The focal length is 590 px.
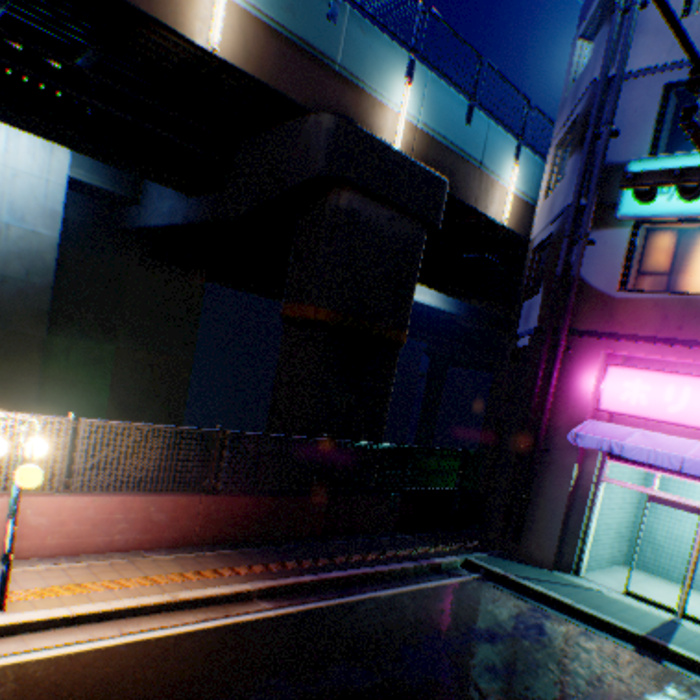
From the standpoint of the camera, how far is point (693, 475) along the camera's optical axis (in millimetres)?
11703

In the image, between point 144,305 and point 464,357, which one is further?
point 464,357

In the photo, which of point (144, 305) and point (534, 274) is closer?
point (534, 274)

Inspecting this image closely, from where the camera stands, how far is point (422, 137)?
16873 millimetres

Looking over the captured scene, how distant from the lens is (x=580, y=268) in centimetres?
1425

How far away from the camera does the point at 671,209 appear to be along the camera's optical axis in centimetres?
1279

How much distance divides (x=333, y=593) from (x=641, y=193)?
8617mm

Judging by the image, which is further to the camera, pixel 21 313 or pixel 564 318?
pixel 21 313

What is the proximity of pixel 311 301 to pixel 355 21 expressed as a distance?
6.52 meters

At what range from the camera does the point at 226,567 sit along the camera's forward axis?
10.1 meters

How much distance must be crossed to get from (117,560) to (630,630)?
30.5 ft

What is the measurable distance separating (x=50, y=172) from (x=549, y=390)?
52.0ft

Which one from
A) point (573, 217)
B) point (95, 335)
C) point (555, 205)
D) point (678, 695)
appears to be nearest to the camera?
point (678, 695)

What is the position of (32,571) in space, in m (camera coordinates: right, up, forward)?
(-4.62, -3.30, 8.79)

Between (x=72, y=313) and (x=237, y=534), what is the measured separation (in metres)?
13.9

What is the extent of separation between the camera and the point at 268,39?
541 inches

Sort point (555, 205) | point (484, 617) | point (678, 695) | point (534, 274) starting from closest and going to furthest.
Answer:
point (678, 695) < point (484, 617) < point (555, 205) < point (534, 274)

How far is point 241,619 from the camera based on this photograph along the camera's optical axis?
862 cm

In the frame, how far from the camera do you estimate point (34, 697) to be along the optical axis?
609cm

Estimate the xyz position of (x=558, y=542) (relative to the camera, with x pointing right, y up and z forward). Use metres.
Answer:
(5.06, -4.63, 13.29)

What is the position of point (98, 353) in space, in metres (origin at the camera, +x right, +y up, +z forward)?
(-8.99, -0.33, 22.83)

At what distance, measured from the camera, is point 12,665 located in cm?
662

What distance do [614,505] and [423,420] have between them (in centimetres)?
4929
